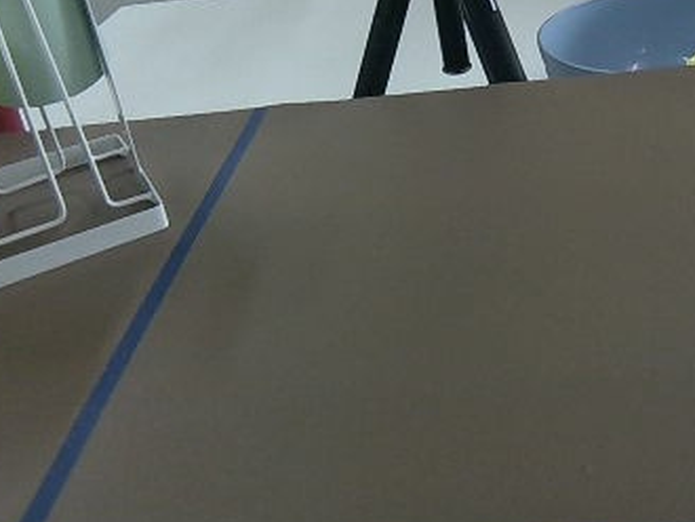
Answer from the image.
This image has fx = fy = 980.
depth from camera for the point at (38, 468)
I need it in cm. Approximately 41.3cm
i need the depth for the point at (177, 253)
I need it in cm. Approximately 54.1cm
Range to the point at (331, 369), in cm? Approximately 42.9cm
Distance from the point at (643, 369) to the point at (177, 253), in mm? Approximately 263mm
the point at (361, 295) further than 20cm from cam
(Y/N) Y
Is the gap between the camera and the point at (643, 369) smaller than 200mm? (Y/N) N
